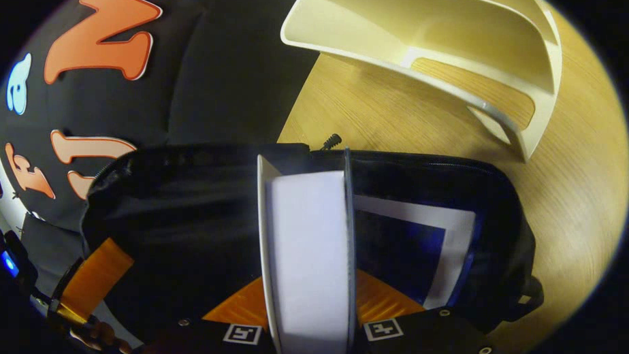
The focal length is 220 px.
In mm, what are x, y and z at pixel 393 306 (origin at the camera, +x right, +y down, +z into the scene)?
(40, 71, 84)

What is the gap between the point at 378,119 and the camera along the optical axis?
312 mm

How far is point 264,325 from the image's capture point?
7.3 cm

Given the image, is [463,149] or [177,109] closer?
[463,149]

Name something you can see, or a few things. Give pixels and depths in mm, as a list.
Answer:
- white book [308, 266]: 88 mm

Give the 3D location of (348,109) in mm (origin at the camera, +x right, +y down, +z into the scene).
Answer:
(63, -138, 374)

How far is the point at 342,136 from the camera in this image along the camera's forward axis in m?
0.387

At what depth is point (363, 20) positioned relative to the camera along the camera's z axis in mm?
190

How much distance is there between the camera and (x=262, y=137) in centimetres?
59.8

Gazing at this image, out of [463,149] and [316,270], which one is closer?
[316,270]

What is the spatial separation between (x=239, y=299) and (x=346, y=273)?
0.198ft

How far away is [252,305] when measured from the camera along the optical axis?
0.090 meters

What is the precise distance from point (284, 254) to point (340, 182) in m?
0.044

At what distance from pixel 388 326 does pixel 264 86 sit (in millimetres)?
532

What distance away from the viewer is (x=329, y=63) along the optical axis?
432 mm

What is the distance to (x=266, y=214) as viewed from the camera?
0.320ft

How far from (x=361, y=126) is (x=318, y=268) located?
30.1 cm

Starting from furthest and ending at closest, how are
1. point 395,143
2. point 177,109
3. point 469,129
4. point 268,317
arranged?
point 177,109, point 395,143, point 469,129, point 268,317
